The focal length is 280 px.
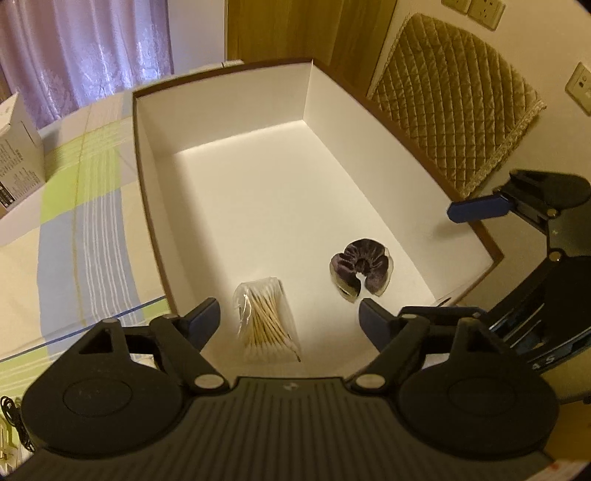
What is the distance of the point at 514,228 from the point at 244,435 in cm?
80.9

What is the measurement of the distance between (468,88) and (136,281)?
29.01 inches

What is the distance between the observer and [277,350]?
23.1cm

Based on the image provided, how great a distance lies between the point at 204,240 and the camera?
0.972 feet

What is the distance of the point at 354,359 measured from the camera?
249 mm

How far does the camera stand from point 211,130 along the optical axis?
357mm

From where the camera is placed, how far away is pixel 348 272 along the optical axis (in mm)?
260

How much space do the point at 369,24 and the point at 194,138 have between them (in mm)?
640

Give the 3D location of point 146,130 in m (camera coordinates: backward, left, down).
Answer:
(-0.300, 0.185, -0.135)

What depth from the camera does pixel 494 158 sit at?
48.6 cm

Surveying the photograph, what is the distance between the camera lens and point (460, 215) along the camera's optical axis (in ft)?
0.643

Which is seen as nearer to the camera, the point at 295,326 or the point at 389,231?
the point at 295,326

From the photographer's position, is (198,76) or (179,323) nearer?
(179,323)

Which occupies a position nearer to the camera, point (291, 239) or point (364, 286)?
point (364, 286)

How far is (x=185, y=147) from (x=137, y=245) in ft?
0.517

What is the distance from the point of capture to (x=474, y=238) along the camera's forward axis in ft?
0.690

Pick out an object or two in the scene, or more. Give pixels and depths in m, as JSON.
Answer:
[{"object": "white box", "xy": [222, 122], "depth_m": 0.355}]

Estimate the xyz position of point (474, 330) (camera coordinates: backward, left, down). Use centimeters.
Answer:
(-7.6, -6.3, 3.3)
